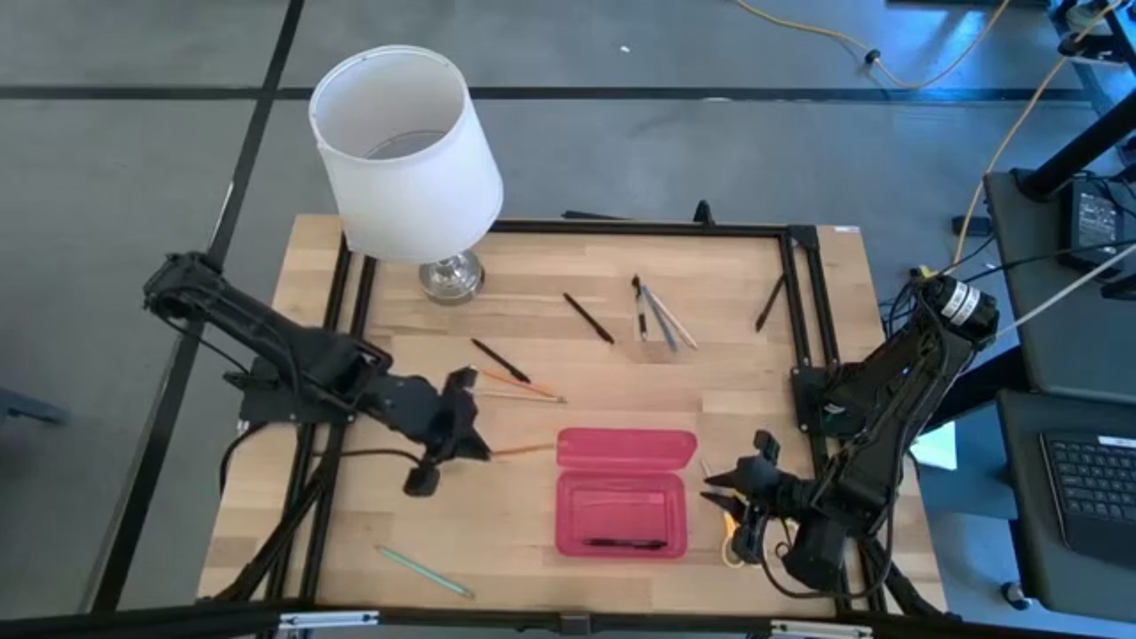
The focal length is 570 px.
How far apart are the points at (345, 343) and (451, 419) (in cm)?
15.6
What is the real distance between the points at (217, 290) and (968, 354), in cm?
87.3
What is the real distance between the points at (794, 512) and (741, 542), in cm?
8.0
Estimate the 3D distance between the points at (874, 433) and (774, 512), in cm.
17.4
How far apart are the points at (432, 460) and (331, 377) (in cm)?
17.3
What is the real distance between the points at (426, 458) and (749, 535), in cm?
43.7
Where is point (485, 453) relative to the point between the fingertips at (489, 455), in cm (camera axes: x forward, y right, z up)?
-1.3, -0.3, 0.5
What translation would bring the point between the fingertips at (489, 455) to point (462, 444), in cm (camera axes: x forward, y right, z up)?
-5.1, -2.8, 2.6
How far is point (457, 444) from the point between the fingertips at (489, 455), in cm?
7.3
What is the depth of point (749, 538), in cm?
74.6
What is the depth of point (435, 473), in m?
0.71
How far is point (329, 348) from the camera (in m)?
0.67
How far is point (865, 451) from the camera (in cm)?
66.5
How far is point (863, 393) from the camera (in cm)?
88.6
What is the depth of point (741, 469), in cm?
75.7
